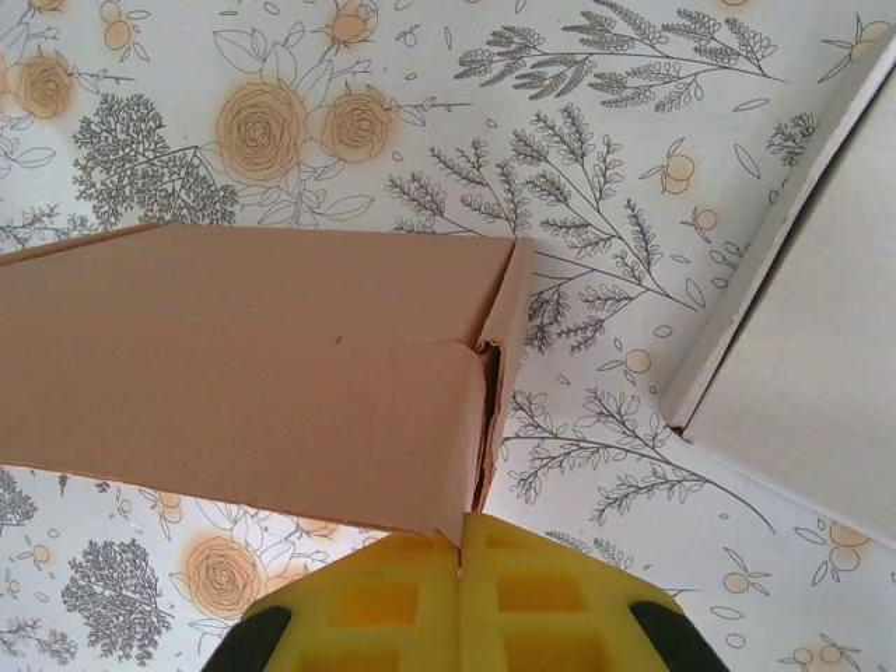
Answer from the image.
Would the tool's pointing direction hit within 20 millimetres of the box located at column 238, row 364? Return a boolean. False
My fingers vs the flat white board located at column 826, row 350: how far apart, left to right? [mm] Reply in plain English. My estimate is 110 millimetres right.
how far away is the flat white board located at column 826, row 350 from the camera in this shot
[mm] Reply in plain English. I'd say 160 millimetres.
how far till the fingertips are even with the box located at column 238, row 364
[mm] Reply in plain English. Approx. 17 millimetres.
